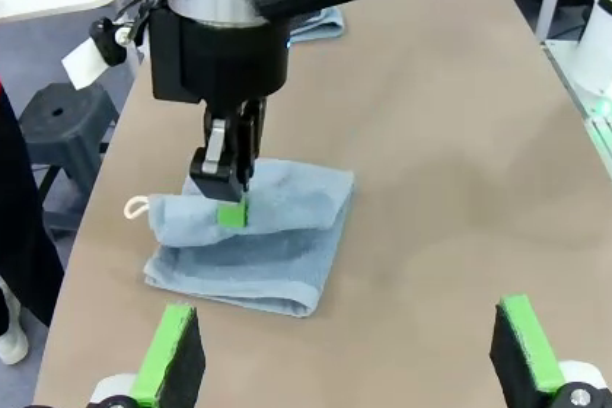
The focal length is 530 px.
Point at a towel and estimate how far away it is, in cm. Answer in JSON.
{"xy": [265, 265], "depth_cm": 48.8}
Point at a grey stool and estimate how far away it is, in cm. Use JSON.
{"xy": [64, 123], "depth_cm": 132.8}
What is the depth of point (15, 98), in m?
2.09
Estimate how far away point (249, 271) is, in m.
0.48
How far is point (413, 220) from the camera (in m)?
0.53
